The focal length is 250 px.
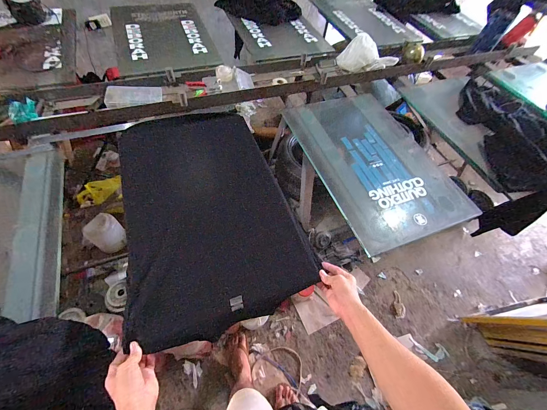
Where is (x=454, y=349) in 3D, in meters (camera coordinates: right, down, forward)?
(1.003, 0.802, 1.387)

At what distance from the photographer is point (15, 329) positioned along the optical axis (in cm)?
50.2

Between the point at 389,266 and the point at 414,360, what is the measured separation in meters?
1.30

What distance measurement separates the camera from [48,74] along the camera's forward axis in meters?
0.97

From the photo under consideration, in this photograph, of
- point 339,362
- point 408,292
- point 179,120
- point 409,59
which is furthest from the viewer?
point 408,292

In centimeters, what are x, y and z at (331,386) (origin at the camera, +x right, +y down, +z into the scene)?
(28.6, 90.5, 124.9)

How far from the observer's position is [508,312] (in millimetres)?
1463

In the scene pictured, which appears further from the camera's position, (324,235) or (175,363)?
(324,235)

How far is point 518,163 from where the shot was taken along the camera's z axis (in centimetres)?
98.1

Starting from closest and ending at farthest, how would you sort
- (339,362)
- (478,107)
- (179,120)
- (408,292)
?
(179,120), (478,107), (339,362), (408,292)

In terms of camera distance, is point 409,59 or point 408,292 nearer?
point 409,59

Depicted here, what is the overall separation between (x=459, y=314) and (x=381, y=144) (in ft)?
4.15

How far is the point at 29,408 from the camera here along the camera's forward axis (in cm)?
50.6

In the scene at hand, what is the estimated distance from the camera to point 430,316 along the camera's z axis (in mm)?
1469

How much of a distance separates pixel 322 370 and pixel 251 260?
972 millimetres

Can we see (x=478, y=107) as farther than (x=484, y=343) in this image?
No

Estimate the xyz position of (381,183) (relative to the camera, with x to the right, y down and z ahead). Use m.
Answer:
(0.336, -0.067, 0.780)

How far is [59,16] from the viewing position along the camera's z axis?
122.7 cm

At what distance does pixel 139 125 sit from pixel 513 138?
1.36 m

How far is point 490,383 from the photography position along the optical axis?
1.29 m

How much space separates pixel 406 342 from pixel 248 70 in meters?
1.64

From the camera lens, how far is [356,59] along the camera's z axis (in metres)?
1.06

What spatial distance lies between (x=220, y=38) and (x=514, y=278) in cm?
285.4
